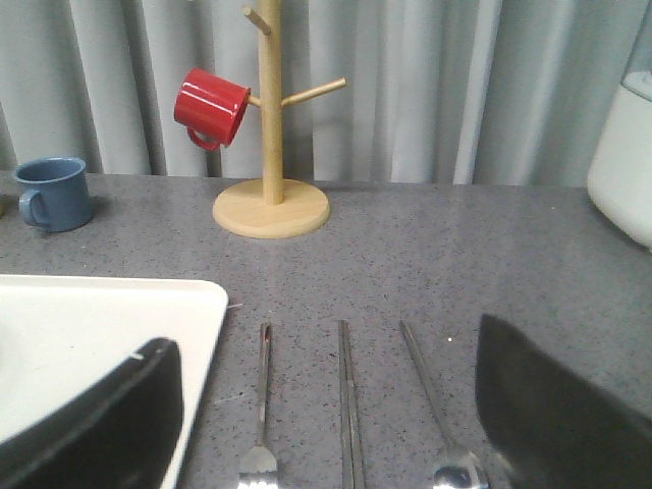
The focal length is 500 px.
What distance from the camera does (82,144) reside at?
2.447 feet

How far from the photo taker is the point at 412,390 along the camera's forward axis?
1.286 feet

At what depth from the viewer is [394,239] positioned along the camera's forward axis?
1.926 ft

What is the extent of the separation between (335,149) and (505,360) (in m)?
0.628

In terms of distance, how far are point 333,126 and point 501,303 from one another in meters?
0.337

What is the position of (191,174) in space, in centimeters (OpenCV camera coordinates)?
(-19.4, -8.5, 73.8)

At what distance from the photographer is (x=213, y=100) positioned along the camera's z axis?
0.558 meters

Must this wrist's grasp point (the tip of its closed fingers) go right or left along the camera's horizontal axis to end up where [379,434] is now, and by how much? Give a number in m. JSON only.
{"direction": "right", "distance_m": 0.037}

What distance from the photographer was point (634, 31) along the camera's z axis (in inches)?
24.28

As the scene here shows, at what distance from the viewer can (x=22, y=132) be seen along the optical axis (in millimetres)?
724

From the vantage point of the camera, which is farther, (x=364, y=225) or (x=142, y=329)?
(x=364, y=225)

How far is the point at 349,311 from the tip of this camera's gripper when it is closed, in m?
0.360

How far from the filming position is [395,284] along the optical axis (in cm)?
51.2

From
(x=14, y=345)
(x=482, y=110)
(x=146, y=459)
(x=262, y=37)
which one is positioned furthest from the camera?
(x=482, y=110)

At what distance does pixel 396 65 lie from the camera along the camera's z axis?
0.650m

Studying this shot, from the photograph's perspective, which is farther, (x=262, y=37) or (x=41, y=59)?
(x=41, y=59)

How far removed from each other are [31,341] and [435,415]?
33.5 cm

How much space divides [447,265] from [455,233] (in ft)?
0.245

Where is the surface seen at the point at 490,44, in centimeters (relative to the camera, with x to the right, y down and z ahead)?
(20.8, -23.3, 62.7)

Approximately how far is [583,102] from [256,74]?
1.457 ft

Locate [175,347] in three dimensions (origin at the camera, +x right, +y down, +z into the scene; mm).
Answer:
(-33, 26, 113)

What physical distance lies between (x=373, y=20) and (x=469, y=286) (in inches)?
14.05

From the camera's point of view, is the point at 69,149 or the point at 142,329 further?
the point at 69,149

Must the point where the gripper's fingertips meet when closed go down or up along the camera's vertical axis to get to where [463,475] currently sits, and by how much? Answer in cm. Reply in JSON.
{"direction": "down", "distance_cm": 12.7}

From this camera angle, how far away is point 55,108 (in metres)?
0.718

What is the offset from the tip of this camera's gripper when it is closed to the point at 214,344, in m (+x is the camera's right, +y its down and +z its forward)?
(-0.092, 0.060, 0.295)

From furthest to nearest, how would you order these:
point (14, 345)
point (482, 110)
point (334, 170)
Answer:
point (334, 170) → point (482, 110) → point (14, 345)
